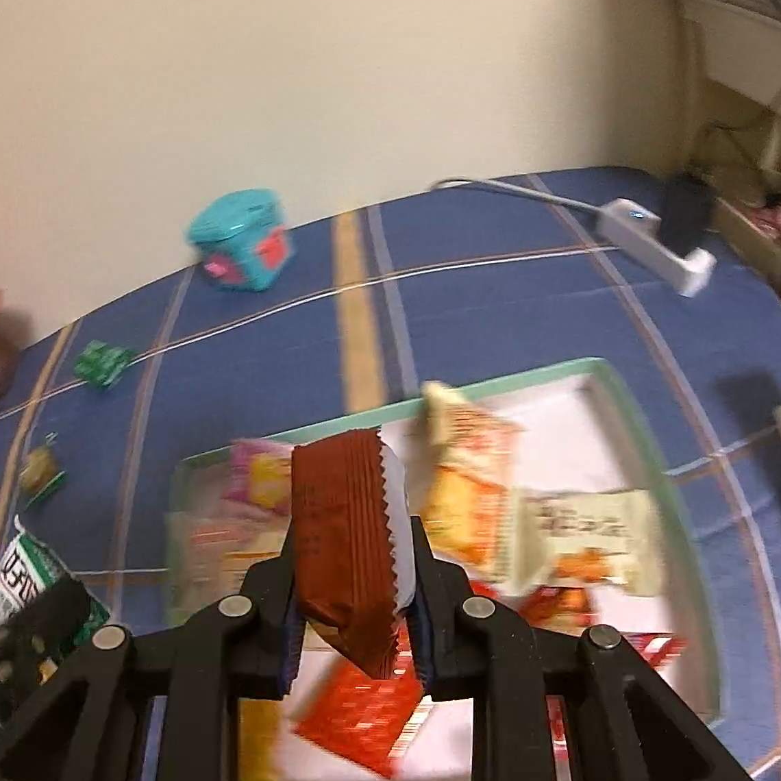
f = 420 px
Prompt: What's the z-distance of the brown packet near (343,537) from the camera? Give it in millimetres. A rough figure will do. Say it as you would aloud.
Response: eighty-five millimetres

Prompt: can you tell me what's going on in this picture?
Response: a black gripper is holding a brown snack packet above a tray of assorted wrapped snacks on a table with a blue striped cloth.

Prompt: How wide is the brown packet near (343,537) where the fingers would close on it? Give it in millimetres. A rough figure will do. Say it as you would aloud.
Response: twenty-five millimetres

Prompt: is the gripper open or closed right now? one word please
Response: closed

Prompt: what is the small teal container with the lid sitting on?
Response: the blue striped tablecloth

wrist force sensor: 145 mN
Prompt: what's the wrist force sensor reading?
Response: the wrist force sensor reads 145 mN.

